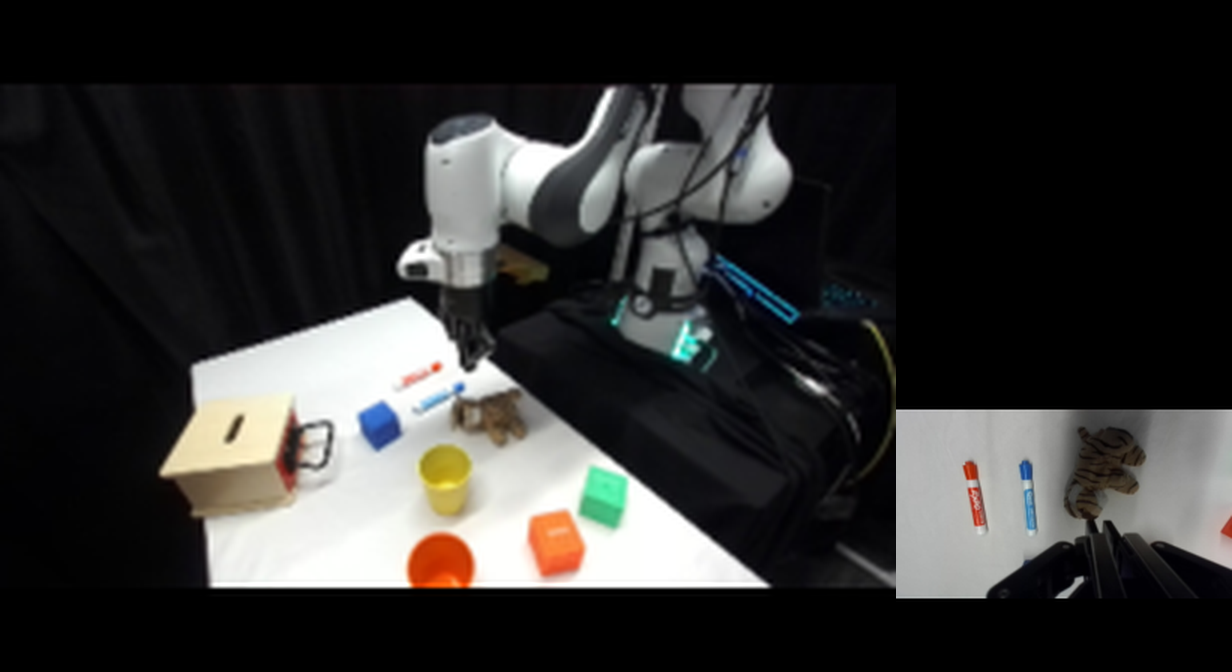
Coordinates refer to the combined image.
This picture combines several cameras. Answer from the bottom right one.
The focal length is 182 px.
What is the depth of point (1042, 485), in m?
0.30
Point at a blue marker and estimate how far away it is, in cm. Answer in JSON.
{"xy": [1029, 497], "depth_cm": 29.0}
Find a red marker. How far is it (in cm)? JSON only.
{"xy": [975, 497], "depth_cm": 29.7}
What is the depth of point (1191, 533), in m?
0.30
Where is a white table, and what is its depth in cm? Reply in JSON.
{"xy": [1181, 457], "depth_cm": 27.6}
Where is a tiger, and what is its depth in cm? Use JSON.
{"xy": [1101, 470], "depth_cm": 23.9}
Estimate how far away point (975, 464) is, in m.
0.29
